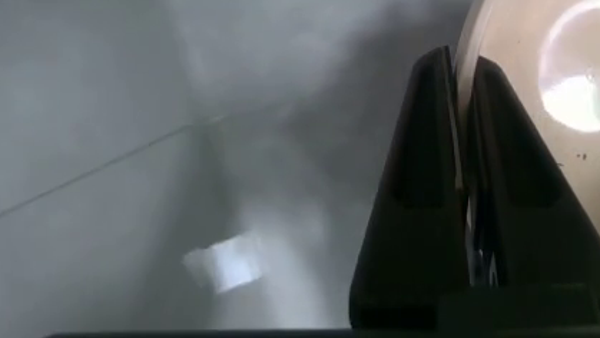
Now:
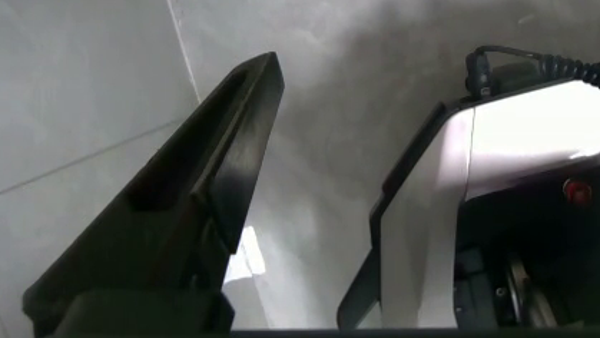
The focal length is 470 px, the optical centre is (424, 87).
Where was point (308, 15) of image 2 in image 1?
[315, 19]
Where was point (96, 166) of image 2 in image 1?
[114, 172]
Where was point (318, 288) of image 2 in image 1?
[325, 286]
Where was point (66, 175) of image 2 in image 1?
[86, 181]
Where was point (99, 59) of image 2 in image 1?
[113, 65]
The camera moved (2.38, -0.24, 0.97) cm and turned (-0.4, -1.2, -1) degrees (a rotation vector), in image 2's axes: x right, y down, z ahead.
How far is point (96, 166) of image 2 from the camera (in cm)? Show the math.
Same point in image 1: (114, 172)
Lens distortion: small
Corrected for the turn = (114, 172) rotated by (0.4, 1.2, 1) degrees = (127, 162)
Shift in x = 127 - 96 = 31 px
Pixels from centre = 127 - 424 = -297 px
Depth = (focal length * move right - pixels from centre * move ahead) / shift = (470 * 2.38 - (-297) * 0.97) / 31 = (1118.6 - (-288.09)) / 31 = 1406.69 / 31 = 45.4 cm
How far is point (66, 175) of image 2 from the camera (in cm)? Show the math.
Same point in image 1: (86, 181)
Lens distortion: small
Corrected for the turn = (86, 181) rotated by (0.4, 1.2, 1) degrees = (100, 171)
Shift in x = 100 - 66 = 34 px
Pixels from centre = 100 - 424 = -324 px
Depth = (focal length * move right - pixels from centre * move ahead) / shift = (470 * 2.38 - (-324) * 0.97) / 34 = (1118.6 - (-314.28)) / 34 = 1432.88 / 34 = 42.1 cm
